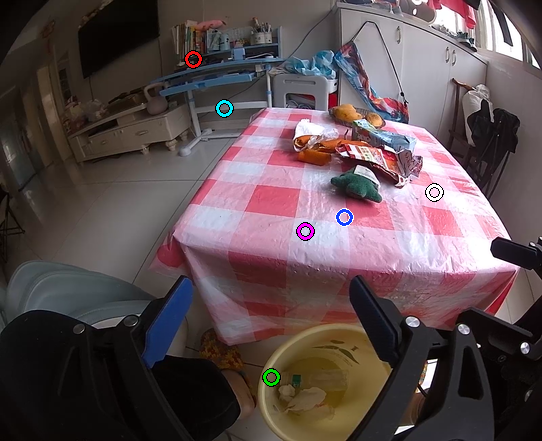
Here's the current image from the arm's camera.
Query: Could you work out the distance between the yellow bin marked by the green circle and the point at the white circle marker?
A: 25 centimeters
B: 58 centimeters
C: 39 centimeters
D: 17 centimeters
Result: C
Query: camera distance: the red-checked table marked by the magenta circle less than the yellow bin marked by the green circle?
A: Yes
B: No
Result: A
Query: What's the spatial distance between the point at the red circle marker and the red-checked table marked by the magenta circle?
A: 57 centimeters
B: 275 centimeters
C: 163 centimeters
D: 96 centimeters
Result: C
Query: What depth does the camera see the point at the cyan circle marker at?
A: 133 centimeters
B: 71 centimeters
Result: A
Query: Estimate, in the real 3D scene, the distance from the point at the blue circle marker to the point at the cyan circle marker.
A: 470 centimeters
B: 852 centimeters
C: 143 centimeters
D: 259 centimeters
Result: C
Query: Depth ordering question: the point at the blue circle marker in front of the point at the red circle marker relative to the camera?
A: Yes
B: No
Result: A
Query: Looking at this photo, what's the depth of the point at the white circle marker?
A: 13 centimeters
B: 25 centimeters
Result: B
